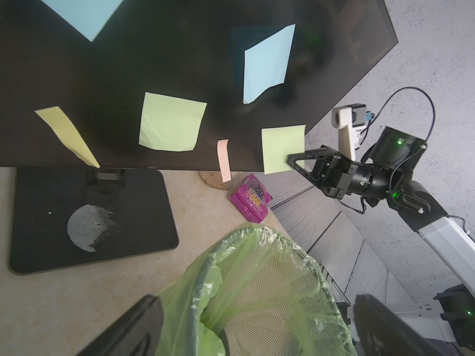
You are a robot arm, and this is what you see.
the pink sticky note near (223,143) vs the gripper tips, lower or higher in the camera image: higher
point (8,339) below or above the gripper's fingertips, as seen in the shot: below
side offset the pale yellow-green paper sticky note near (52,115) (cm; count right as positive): -19.4
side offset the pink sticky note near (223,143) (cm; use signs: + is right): -4.5
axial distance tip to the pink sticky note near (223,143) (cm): 28.9
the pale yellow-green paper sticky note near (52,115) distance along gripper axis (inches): 5.7
